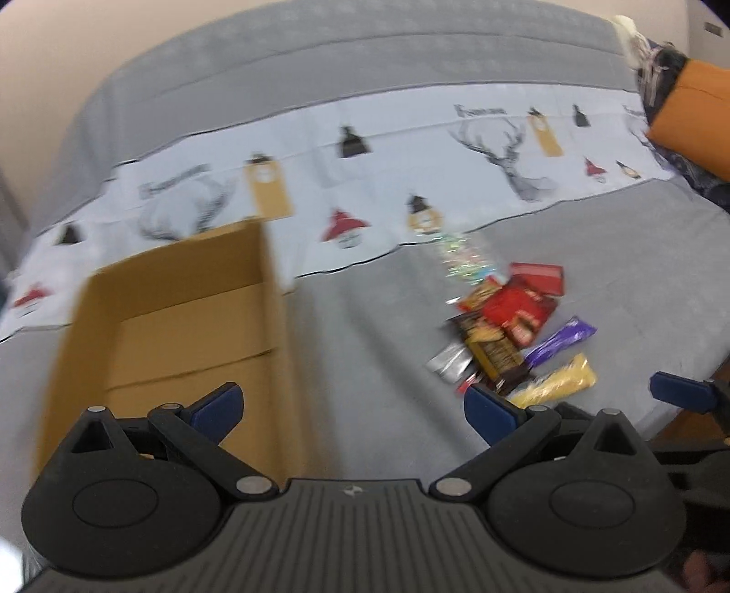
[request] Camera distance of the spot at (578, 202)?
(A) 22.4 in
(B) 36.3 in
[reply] (A)
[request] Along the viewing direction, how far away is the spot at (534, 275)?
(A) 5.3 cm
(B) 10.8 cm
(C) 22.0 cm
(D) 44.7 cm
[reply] (D)
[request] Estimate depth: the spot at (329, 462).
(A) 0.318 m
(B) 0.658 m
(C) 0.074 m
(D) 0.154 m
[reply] (A)
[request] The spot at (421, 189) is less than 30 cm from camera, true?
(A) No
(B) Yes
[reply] (A)
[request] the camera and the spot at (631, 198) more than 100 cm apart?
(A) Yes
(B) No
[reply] (B)
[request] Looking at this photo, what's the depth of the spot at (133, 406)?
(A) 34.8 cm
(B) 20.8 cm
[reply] (A)
